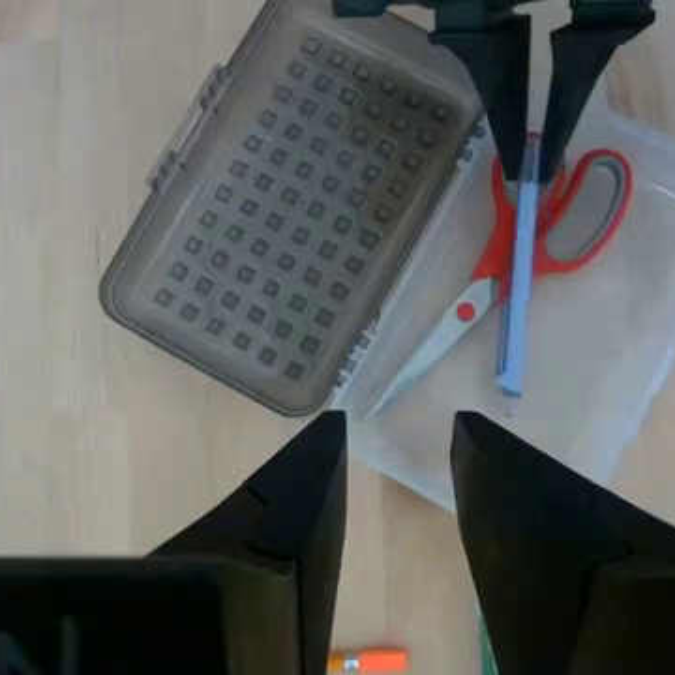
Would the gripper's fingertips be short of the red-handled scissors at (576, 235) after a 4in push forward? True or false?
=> True.
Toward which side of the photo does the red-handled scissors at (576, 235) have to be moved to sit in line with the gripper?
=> Left.
